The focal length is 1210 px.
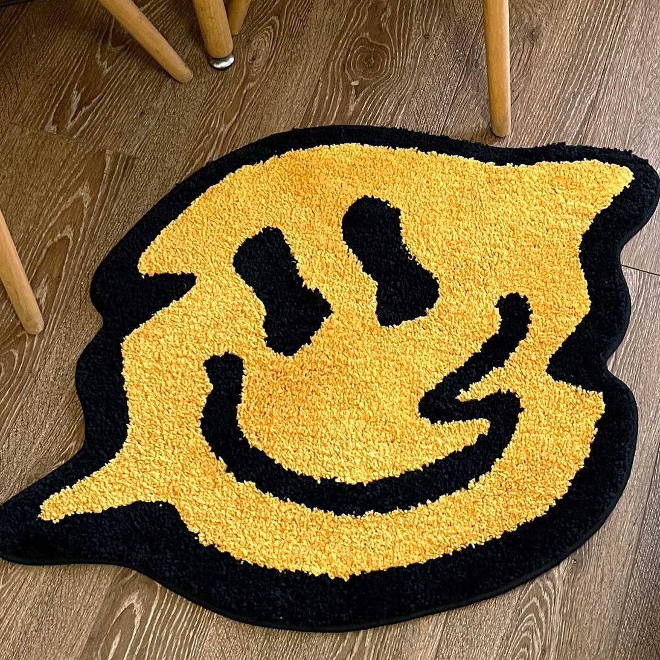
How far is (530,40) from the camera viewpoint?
5.54 ft

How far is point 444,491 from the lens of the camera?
1.37 meters

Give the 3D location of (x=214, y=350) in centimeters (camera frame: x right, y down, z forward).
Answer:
(-14, 2, 146)

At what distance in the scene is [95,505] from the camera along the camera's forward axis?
1362mm

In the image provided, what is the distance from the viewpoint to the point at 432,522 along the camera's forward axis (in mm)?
1350

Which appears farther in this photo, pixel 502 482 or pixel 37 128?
pixel 37 128

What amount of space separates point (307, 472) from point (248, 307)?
228 millimetres

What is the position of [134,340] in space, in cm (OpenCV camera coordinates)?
(-24, 1, 147)

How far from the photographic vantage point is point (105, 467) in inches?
54.5

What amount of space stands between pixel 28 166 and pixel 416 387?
0.60 metres

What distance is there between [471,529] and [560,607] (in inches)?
4.8

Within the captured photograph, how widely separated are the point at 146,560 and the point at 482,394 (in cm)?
42

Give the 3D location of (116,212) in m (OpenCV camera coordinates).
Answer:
(-0.28, -0.15, 1.56)

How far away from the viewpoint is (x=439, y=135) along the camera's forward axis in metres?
1.61

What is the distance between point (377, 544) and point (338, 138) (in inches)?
21.8

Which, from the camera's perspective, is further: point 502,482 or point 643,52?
point 643,52

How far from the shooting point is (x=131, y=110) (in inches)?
64.5

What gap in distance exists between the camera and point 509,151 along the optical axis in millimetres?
1586

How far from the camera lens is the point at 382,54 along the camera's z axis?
1682 millimetres

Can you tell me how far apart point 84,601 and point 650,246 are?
2.64ft

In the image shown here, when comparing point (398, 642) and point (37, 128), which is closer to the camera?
point (398, 642)
